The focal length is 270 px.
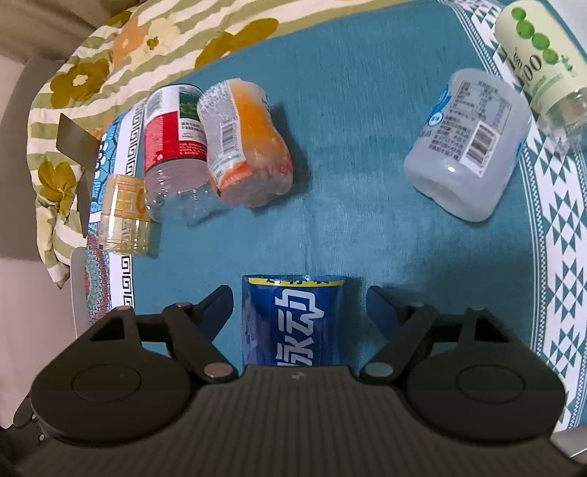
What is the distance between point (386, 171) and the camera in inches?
7.07

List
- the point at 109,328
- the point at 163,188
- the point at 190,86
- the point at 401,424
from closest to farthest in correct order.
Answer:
the point at 401,424 → the point at 109,328 → the point at 163,188 → the point at 190,86

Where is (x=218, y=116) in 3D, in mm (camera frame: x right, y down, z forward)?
(-55, -76, 172)

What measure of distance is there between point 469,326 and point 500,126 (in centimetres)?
9.9

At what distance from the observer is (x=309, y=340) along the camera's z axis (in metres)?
0.133

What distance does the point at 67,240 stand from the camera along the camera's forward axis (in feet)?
2.408

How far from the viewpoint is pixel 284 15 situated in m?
0.455

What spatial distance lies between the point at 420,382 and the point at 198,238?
0.226 meters

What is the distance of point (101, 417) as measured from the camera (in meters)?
0.033

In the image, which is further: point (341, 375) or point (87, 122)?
point (87, 122)

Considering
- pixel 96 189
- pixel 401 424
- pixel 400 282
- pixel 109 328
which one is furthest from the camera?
pixel 96 189

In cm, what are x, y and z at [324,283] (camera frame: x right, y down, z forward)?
(1.4, 2.8, 13.7)

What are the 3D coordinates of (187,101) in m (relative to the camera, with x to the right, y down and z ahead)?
(-0.098, -0.111, 0.210)

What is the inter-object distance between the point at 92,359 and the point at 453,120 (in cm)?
16.9

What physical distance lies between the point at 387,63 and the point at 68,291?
1353 millimetres

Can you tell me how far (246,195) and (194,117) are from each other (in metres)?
0.092

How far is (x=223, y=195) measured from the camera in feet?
0.581

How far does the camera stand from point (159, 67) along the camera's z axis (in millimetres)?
611

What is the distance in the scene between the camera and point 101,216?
22.3cm

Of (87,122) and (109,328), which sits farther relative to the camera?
(87,122)

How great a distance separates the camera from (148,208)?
0.204m

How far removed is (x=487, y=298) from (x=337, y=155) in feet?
0.481
